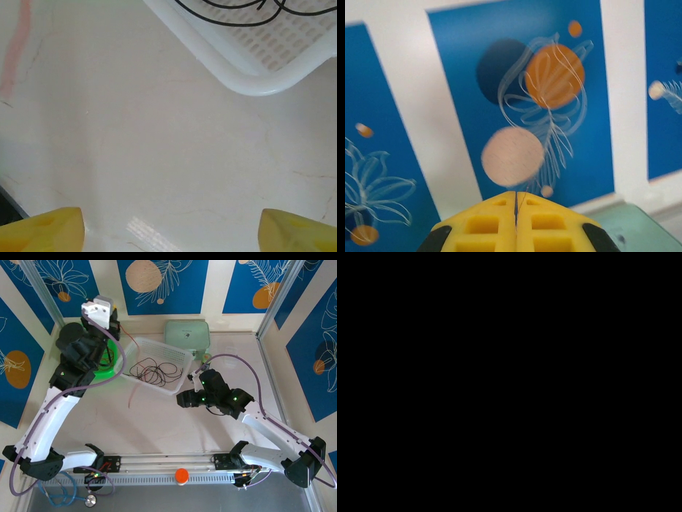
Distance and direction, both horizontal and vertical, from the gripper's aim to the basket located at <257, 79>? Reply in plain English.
Move 5.7 centimetres to the right and 1.0 centimetres up to align with the basket located at <257, 79>.
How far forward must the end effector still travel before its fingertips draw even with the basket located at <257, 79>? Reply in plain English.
About 11.6 centimetres, forward only.
